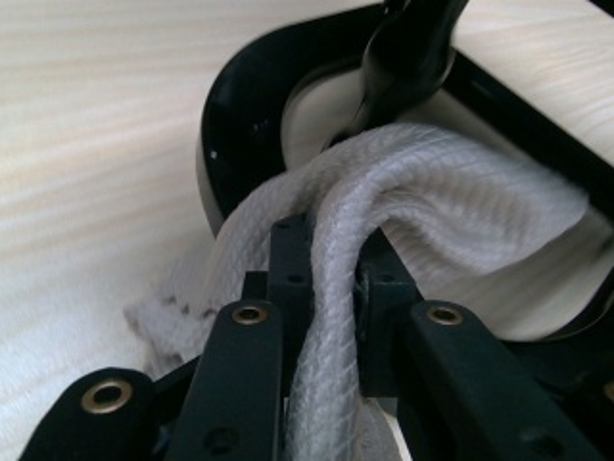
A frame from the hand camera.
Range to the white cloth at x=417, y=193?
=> 12.6 centimetres
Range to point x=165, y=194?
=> 17.9 centimetres
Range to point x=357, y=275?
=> 9.1 centimetres
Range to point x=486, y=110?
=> 27.8 centimetres
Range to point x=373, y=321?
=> 8.2 centimetres
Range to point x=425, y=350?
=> 6.8 centimetres
